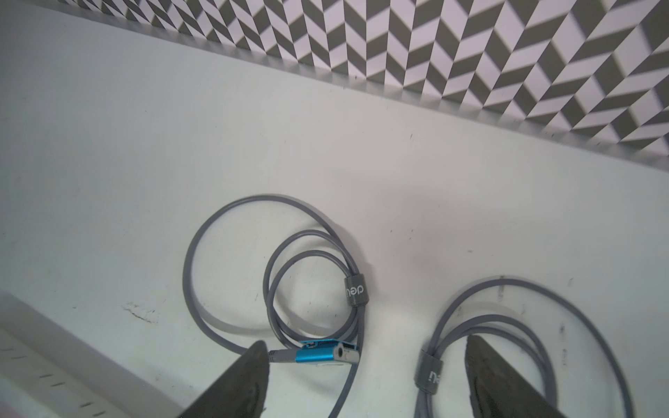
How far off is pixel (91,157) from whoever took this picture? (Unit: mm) 274 mm
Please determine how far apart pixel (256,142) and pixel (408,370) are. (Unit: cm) 27.1 cm
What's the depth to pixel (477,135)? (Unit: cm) 28.8 cm
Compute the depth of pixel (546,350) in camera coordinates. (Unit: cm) 19.3 cm
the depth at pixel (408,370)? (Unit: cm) 18.9 cm
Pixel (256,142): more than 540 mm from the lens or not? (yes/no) no
